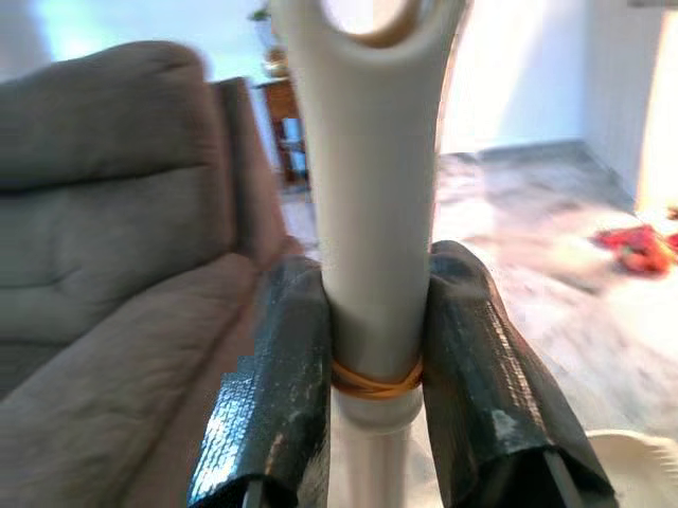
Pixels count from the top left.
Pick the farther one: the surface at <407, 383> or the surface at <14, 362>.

the surface at <14, 362>

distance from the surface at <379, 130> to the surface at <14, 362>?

1.056 m

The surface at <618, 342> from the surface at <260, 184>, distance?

1.091 m

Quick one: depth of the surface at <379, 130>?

0.062 m

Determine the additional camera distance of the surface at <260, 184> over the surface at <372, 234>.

0.886 m

